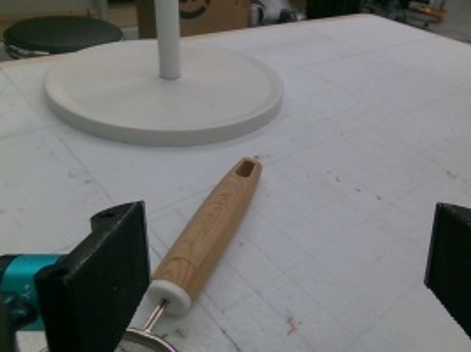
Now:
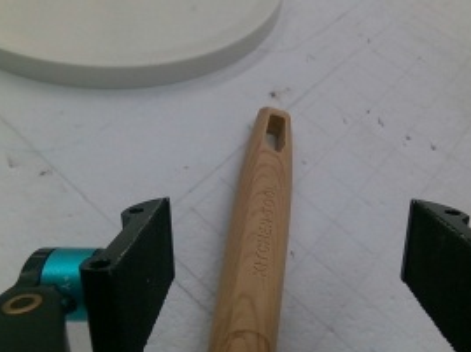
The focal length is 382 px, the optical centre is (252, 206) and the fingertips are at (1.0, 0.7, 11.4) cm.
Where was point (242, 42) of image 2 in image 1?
[238, 125]
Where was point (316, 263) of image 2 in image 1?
[258, 252]
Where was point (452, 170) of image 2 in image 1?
[391, 213]
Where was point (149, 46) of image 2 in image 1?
[174, 121]
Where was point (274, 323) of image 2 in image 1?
[206, 267]
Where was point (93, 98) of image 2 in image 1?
[132, 149]
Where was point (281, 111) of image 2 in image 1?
[254, 160]
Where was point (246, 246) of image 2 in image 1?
[198, 218]
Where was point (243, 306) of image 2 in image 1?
[184, 246]
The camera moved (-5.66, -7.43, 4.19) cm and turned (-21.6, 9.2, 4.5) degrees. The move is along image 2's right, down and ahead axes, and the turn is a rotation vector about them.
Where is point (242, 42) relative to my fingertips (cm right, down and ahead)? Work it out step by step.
In image 1: (238, 125)
Lens distortion: small
Corrected for the turn = (238, 125) rotated by (21.6, -9.2, -4.5) degrees = (153, -47)
Disparity in x = 153 - 242 = -89 px
Pixels from centre = 153 - 252 = -99 px
Depth = (focal length × move right - pixels from centre × move ahead) / disparity = (382 × (-5.66) - (-99) × 4.19) / (-89) = (-2162.12 - (-414.81)) / (-89) = -1747.31 / (-89) = 19.6 cm
Right of the camera = (x - centre x) × depth / focal length = (242 - 252) × 19.6 / 382 = -0.5 cm
Down from the camera = (y - centre y) × depth / focal length = (42 - 206) × 19.6 / 382 = -8.4 cm
From the fingertips = (right, down, depth) - fingertips = (-0.5, -8.4, 19.6) - (1.0, 0.7, 11.4) = (-1.5, -9.1, 8.2) cm
Between the fingers? no
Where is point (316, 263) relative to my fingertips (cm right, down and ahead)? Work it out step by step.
In image 1: (258, 252)
Lens distortion: small
Corrected for the turn = (258, 252) rotated by (21.6, -9.2, -4.5) degrees = (193, 107)
Disparity in y = 107 - 263 = -156 px
Pixels from centre = 107 - 206 = -99 px
Depth = (focal length × move down - pixels from centre × move ahead) / disparity = (382 × (-7.43) - (-99) × 4.19) / (-156) = (-2838.26 - (-414.81)) / (-156) = -2423.45 / (-156) = 15.5 cm
Right of the camera = (x - centre x) × depth / focal length = (316 - 252) × 15.5 / 382 = 2.6 cm
Down from the camera = (y - centre y) × depth / focal length = (263 - 206) × 15.5 / 382 = 2.3 cm
From the fingertips = (right, down, depth) - fingertips = (2.6, 2.3, 15.5) - (1.0, 0.7, 11.4) = (1.6, 1.6, 4.1) cm
Between the fingers? no
